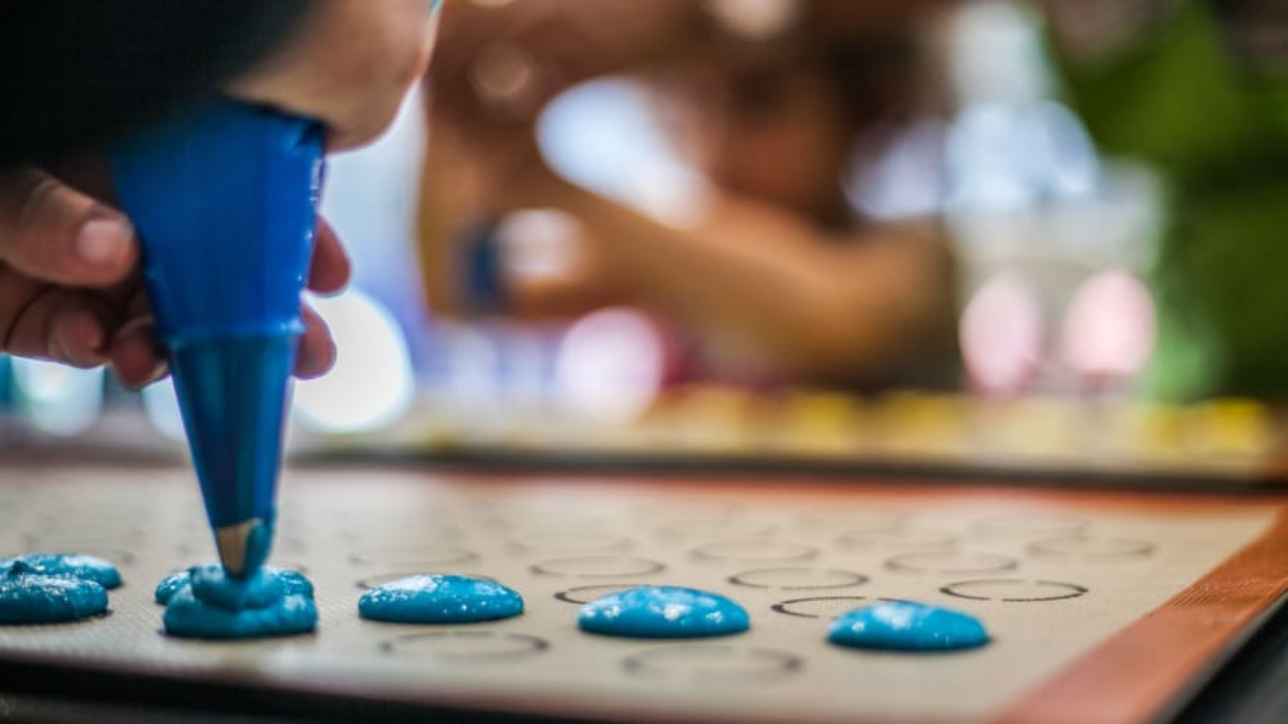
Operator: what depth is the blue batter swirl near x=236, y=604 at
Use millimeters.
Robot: Approximately 448 millimetres.
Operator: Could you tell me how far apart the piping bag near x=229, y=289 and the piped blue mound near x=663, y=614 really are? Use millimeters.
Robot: Around 121 millimetres.
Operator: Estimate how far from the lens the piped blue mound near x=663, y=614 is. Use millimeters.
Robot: 454 millimetres.
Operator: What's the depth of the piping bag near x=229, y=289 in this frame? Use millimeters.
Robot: I'd estimate 443 millimetres.
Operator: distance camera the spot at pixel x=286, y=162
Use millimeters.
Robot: It's 448 millimetres away.
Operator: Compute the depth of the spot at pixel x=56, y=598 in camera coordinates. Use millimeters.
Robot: Maybe 470 millimetres.
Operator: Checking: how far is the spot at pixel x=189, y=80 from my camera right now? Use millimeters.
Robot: Depth: 413 millimetres.
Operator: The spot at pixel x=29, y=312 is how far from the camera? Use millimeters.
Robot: Roughly 548 millimetres.
